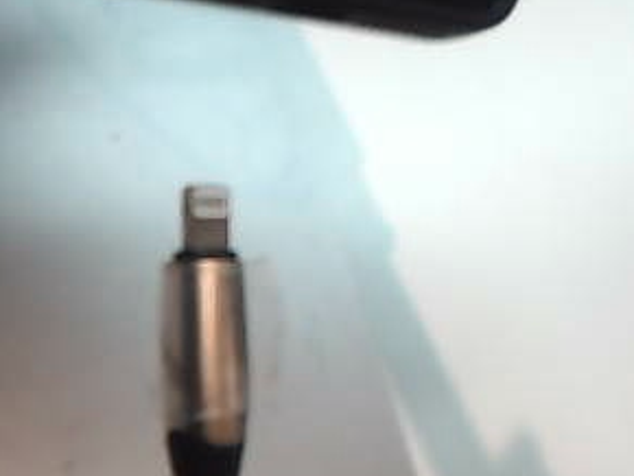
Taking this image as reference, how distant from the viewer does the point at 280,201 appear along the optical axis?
11.58 inches

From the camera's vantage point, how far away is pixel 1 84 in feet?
0.752

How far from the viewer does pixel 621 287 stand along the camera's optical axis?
526 mm

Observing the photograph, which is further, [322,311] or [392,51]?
[392,51]

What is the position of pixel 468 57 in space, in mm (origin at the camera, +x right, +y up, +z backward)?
(76, 90, -493)

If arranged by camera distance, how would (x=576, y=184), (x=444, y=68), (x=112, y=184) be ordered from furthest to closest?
(x=576, y=184), (x=444, y=68), (x=112, y=184)

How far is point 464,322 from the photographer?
389 millimetres

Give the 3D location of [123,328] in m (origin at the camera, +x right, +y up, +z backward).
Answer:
(-0.045, -0.021, -0.230)

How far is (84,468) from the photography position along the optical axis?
20.8 cm

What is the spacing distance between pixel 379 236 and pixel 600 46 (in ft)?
1.181

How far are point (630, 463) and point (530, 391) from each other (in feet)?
0.257

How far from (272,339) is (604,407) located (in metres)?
0.239

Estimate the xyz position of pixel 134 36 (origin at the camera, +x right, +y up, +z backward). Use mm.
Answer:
(-50, 56, -272)

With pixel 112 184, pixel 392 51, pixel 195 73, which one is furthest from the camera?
pixel 392 51

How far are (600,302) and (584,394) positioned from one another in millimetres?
68

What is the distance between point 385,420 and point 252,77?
0.368ft

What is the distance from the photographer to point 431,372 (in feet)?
1.176

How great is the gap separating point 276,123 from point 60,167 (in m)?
0.091

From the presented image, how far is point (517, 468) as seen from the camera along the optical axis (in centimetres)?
37.6

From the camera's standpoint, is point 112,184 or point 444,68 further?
point 444,68

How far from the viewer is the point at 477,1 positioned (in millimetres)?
137

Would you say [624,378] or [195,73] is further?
[624,378]

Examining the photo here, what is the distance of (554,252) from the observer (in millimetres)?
477
